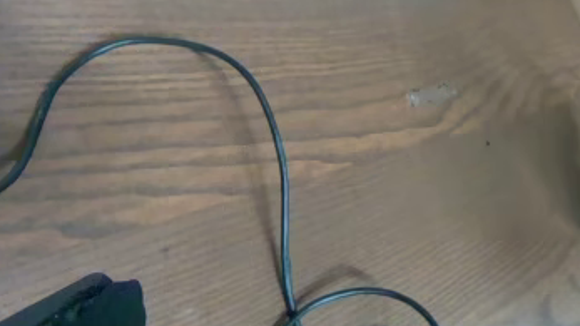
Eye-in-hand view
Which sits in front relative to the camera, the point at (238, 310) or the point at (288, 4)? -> The point at (238, 310).
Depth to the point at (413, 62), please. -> About 20.7 inches.
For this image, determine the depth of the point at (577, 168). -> About 25.6 inches.
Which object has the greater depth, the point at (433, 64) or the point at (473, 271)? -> The point at (433, 64).
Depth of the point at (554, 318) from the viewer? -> About 20.0 inches.
